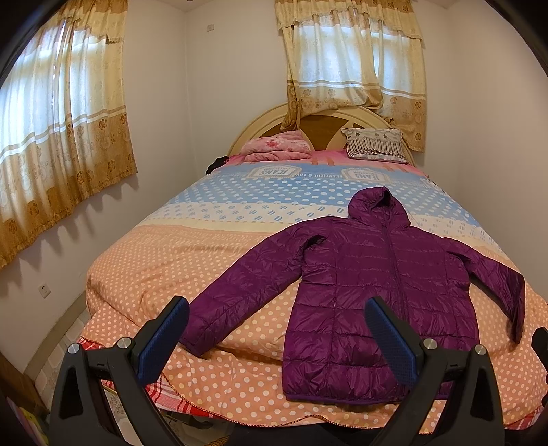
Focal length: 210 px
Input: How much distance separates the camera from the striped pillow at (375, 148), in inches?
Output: 61.0 in.
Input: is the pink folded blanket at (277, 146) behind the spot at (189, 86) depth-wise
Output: No.
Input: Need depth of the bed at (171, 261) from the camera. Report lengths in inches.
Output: 22.0 in.
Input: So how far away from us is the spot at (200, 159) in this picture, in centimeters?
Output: 227.6 cm.
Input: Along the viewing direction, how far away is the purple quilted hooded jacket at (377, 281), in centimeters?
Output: 40.9 cm.
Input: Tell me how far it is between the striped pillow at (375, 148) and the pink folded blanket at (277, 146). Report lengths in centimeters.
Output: 83.7 cm.
